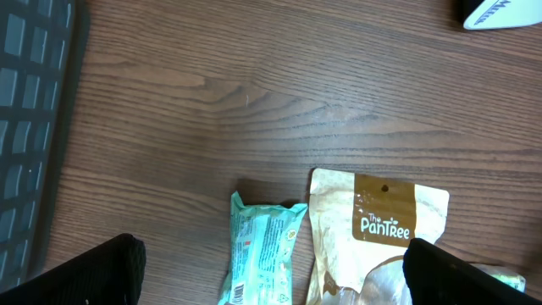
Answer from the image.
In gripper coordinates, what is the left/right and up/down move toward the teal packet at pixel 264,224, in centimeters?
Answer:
You'd move 0.7 cm left and 10.8 cm down.
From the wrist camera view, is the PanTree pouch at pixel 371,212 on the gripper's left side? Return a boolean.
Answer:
False
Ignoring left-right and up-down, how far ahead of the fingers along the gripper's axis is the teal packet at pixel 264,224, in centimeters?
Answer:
About 13.8 cm.
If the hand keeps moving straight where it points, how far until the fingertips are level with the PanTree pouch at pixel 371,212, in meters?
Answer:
Around 0.150 m forward.
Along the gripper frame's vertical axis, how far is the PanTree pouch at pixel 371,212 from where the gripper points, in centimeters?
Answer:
It's 10.1 cm down.
